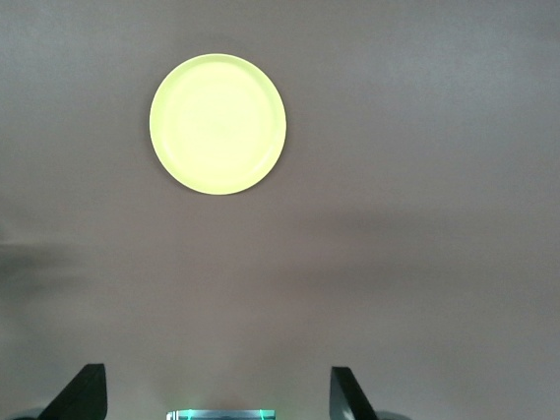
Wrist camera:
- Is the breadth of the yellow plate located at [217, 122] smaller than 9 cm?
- no
